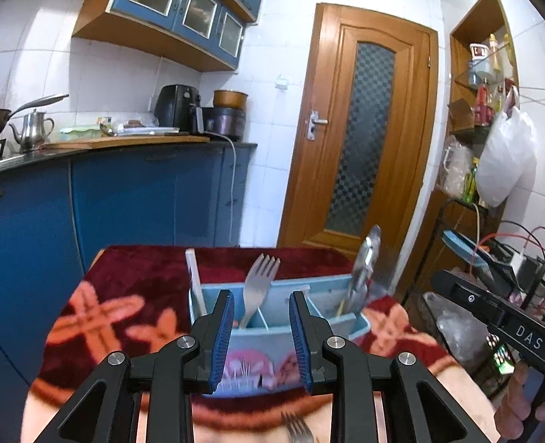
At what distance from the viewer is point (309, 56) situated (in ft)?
4.060

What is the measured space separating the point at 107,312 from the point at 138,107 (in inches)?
49.02

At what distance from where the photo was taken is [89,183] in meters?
0.502

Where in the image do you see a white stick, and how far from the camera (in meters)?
(194, 276), 0.197 meters

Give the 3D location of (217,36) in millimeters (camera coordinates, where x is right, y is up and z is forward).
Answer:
(-313, 1107, 1061)

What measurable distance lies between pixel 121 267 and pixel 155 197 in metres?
0.510

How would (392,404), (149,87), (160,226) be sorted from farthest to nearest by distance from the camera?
(149,87) > (160,226) > (392,404)

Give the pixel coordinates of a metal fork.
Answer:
(299, 441)

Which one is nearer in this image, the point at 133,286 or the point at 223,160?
the point at 133,286

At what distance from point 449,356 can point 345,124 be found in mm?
1318

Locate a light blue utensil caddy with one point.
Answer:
[352, 324]

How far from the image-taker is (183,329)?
268 millimetres

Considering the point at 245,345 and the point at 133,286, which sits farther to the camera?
the point at 133,286

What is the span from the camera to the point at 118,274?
335mm

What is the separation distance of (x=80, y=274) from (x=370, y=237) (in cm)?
74.2

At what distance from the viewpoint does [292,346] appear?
18.4cm

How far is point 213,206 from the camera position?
1278mm

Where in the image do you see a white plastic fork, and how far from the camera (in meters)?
(259, 280), 0.219 meters

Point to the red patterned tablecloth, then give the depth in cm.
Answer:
[135, 276], 34.3 cm

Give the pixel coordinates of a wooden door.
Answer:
(364, 139)

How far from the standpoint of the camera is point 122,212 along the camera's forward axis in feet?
2.151

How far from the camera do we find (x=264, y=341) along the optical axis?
0.172 m

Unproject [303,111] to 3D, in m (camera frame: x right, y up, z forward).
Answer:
(0.199, 0.688, 1.358)
